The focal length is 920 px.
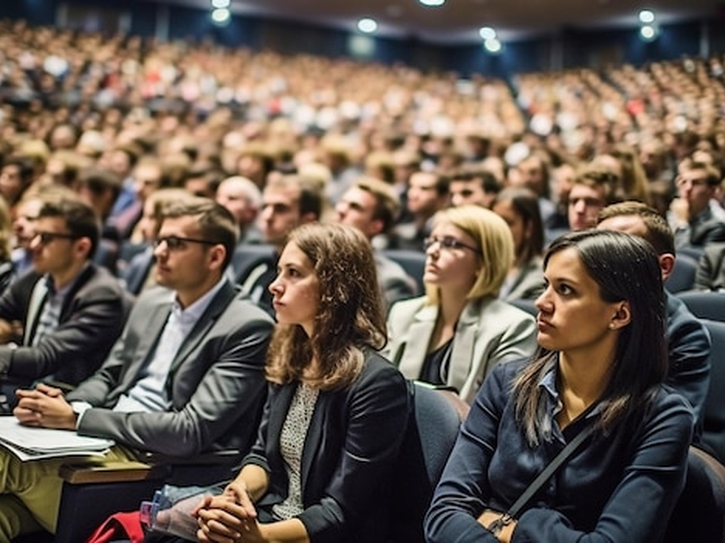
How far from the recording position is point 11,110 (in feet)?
30.0

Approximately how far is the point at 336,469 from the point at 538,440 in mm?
498

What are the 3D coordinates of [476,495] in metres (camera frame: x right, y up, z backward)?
(0.22, -0.43, -1.76)

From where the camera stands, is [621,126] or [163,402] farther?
[621,126]

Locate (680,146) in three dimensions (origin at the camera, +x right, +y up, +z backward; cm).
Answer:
(132, 52, -387)

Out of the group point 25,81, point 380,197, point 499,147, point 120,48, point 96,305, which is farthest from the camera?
point 120,48

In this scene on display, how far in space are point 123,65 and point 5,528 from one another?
37.8 ft

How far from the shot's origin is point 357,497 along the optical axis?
76.9 inches

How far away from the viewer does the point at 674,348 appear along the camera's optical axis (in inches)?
82.1

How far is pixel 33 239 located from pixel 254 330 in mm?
1205

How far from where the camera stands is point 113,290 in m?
3.16

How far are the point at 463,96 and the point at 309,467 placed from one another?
295 inches

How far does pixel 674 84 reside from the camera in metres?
3.75

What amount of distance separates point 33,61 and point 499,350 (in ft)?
34.0

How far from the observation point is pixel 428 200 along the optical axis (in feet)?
16.4

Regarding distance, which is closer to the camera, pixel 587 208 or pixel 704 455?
pixel 704 455

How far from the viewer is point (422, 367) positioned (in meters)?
2.74

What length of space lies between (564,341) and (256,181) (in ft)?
13.8

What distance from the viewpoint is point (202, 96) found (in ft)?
41.8

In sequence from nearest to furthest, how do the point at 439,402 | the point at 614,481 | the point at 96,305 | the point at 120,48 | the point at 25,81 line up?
the point at 614,481
the point at 439,402
the point at 96,305
the point at 25,81
the point at 120,48

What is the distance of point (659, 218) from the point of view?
2.38 meters

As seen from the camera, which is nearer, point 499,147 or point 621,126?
point 621,126

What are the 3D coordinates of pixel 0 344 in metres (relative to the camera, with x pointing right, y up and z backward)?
(-1.34, -0.27, -3.39)
